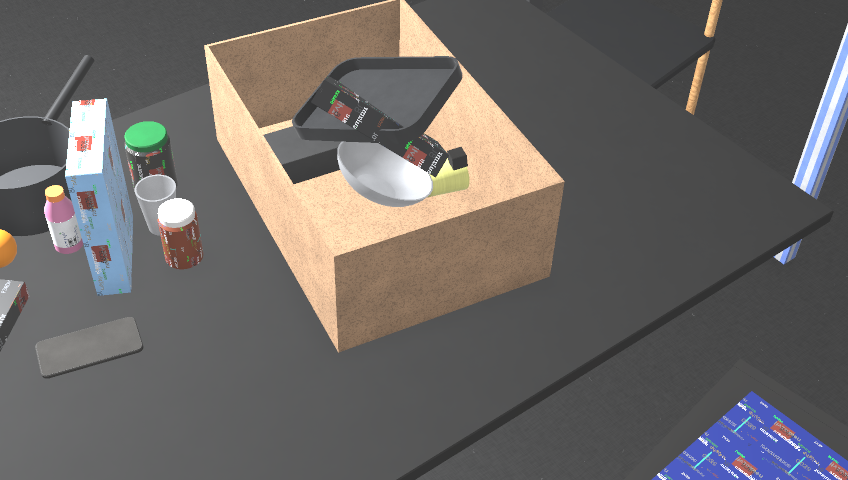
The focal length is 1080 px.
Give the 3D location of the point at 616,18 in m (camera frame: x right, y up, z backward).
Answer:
(0.572, 0.658, -3.214)

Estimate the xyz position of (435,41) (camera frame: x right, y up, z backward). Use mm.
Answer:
(21, 369, -2011)

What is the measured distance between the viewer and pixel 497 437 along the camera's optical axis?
268.3 centimetres

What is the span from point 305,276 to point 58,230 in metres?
0.439

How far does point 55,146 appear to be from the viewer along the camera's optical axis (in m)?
2.018

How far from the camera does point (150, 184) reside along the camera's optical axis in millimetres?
1914

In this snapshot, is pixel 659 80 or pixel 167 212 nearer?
pixel 167 212

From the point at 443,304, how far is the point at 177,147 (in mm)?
665

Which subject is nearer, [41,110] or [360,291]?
[360,291]

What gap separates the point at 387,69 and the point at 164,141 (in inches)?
16.51

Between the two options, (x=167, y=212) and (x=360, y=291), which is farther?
(x=167, y=212)

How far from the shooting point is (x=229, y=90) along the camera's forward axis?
189.6cm

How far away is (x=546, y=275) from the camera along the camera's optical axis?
187.7 centimetres

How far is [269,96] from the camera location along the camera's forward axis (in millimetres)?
2111

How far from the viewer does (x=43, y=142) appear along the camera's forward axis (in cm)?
201.8

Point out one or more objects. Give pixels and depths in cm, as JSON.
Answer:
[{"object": "cube", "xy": [457, 158], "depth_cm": 194.8}, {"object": "phone", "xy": [88, 347], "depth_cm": 173.3}]

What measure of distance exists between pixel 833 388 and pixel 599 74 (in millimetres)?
1132

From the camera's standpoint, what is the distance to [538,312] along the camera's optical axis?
182.3 cm
